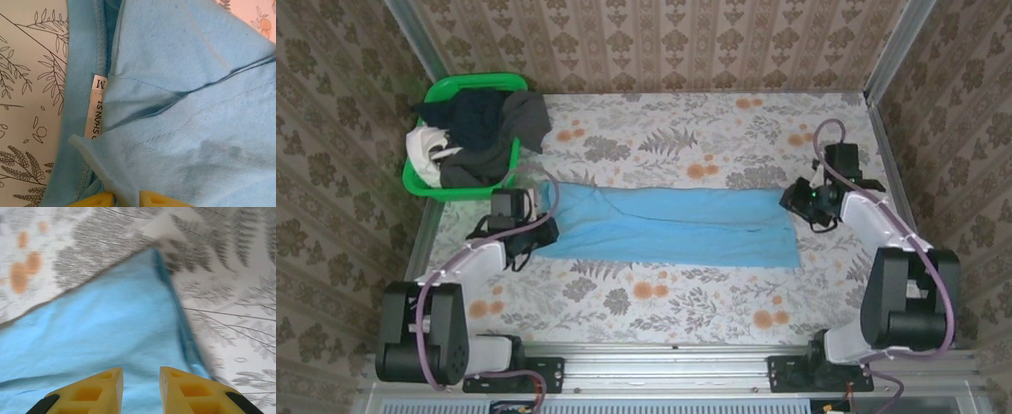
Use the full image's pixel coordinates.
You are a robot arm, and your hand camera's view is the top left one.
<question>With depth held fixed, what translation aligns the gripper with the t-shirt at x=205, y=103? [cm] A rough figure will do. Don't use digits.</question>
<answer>five centimetres right, three centimetres up</answer>
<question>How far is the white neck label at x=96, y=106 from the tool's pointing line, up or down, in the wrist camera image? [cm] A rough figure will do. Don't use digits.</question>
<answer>three centimetres up</answer>
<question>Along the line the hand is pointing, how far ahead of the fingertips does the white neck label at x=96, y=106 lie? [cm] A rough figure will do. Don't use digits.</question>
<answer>five centimetres</answer>
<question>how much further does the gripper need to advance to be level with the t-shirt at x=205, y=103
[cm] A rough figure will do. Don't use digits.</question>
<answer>six centimetres</answer>
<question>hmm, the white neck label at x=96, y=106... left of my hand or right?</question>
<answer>left</answer>
